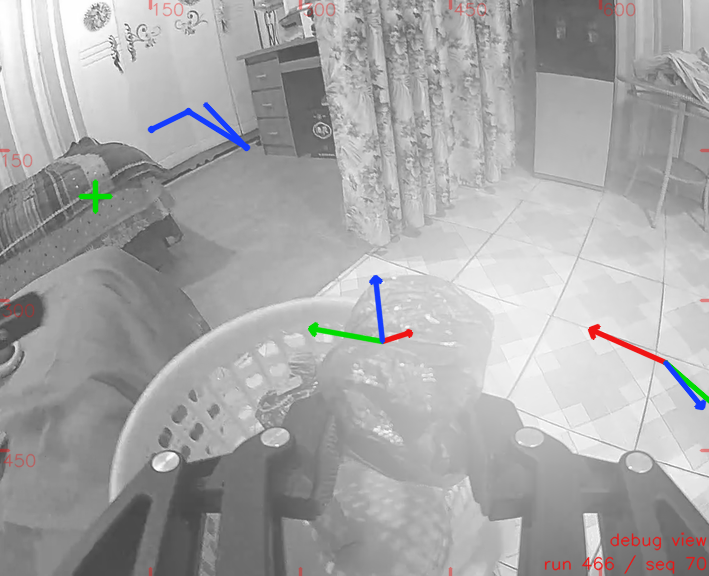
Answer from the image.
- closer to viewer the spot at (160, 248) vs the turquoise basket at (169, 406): the turquoise basket at (169, 406)
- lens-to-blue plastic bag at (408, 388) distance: 9 centimetres
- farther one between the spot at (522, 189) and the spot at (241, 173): the spot at (241, 173)
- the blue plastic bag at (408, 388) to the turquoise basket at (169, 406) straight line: 23 centimetres
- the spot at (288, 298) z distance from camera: 114 centimetres
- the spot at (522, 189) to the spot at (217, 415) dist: 152 centimetres
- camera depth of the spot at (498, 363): 80 centimetres
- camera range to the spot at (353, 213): 114 centimetres
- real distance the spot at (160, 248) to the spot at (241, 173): 111 centimetres
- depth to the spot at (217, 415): 28 centimetres
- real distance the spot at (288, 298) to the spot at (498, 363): 65 centimetres
